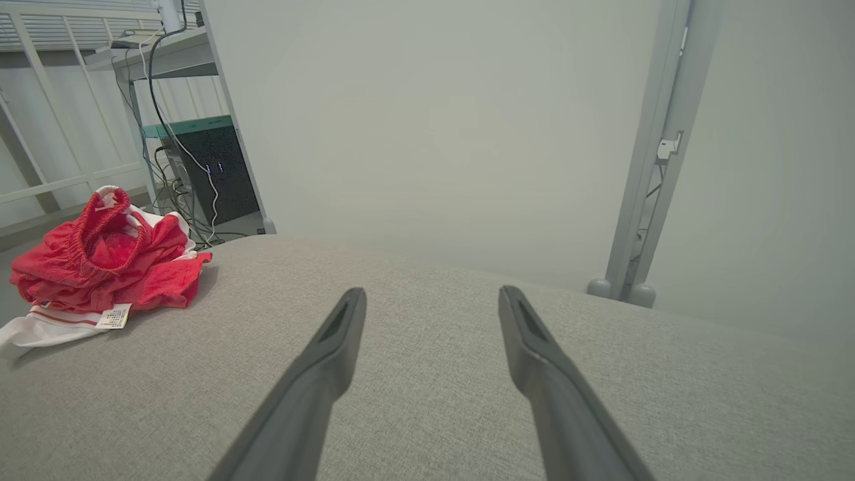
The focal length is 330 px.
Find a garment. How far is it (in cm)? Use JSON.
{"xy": [101, 260], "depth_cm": 32.3}
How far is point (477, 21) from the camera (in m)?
0.525
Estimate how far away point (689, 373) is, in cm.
24.8
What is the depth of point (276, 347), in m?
0.295
